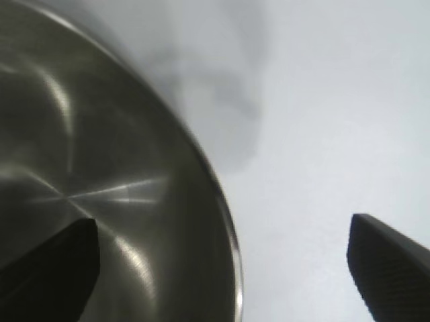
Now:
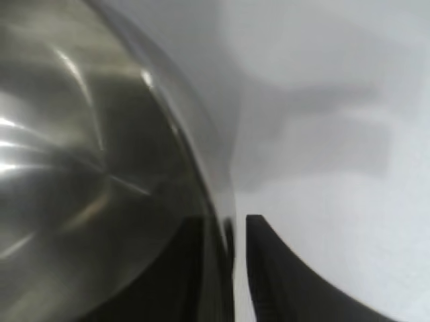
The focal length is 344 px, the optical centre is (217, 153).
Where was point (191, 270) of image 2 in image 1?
on the gripper
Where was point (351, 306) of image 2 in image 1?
on the gripper
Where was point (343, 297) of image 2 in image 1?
on the gripper
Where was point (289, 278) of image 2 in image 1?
on the gripper
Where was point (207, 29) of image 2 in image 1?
out of view
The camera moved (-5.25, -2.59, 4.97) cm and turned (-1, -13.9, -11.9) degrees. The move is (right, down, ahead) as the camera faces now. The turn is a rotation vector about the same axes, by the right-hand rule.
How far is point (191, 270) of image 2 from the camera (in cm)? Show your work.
In image 1: it moves with the camera, so can't triangulate
Estimated depth ≈ 8.7 cm
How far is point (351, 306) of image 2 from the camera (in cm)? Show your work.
In image 1: it moves with the camera, so can't triangulate
Estimated depth ≈ 6.7 cm
